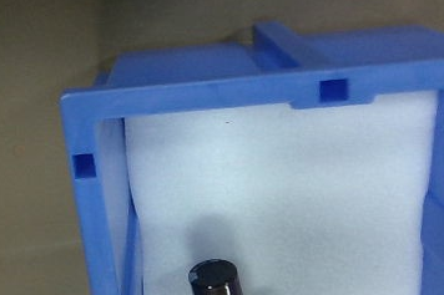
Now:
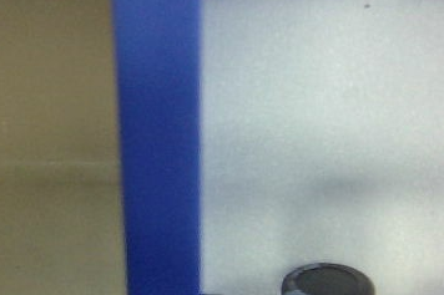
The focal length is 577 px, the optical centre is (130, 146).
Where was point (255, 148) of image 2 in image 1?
[223, 214]
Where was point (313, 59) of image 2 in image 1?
[246, 162]
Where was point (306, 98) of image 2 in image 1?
[246, 183]
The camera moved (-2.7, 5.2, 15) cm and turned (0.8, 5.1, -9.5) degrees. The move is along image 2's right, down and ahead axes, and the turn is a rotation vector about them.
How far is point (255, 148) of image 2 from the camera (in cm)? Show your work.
In image 1: (223, 214)
Lens distortion: small
With the camera's turn undone = (223, 214) rotated by (-0.8, -5.1, 9.5) degrees = (158, 232)
Parallax in x = 158 - 255 = -97 px
Pixels from centre = 158 - 130 = 28 px
Depth = (focal length * move right - pixels from centre * move ahead) / parallax = (577 * (-2.7) - 28 * 15) / (-97) = (-1557.9 - 420) / (-97) = -1977.9 / (-97) = 20.4 cm
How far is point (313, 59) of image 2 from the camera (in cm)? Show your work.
In image 1: (246, 162)
Lens distortion: small
With the camera's turn undone = (246, 162) rotated by (-0.8, -5.1, 9.5) degrees = (189, 184)
Parallax in y = 184 - 59 = 125 px
Pixels from centre = 184 - 146 = 38 px
Depth = (focal length * move down - pixels from centre * move ahead) / parallax = (577 * 5.2 - 38 * 15) / 125 = (3000.4 - 570) / 125 = 2430.4 / 125 = 19.4 cm
